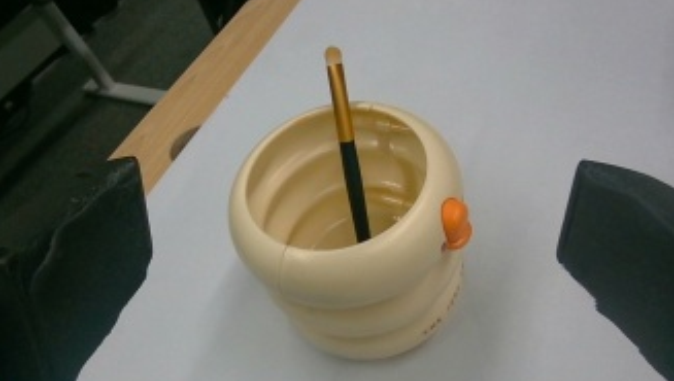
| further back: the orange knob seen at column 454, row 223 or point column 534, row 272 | Point column 534, row 272. |
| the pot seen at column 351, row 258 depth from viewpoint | 166mm. |
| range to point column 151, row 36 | 1895mm. |
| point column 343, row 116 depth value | 206mm. |
